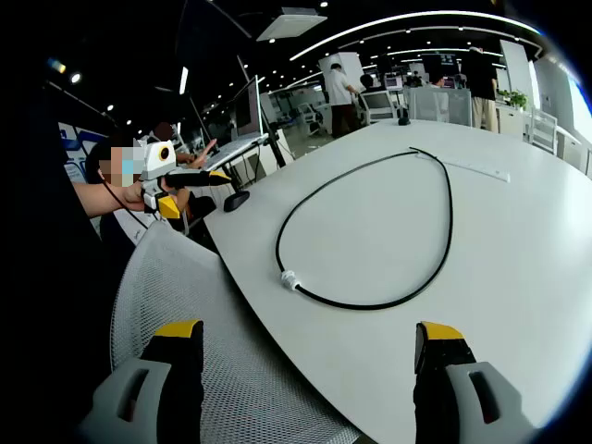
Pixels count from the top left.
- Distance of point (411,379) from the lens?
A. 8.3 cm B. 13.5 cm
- B
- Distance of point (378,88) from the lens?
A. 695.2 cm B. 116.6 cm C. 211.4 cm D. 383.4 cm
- C
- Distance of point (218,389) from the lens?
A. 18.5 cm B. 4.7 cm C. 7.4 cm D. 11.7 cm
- D
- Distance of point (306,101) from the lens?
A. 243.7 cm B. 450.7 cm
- B
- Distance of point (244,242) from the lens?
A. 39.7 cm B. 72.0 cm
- A
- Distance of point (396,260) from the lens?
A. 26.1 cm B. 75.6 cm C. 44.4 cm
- A
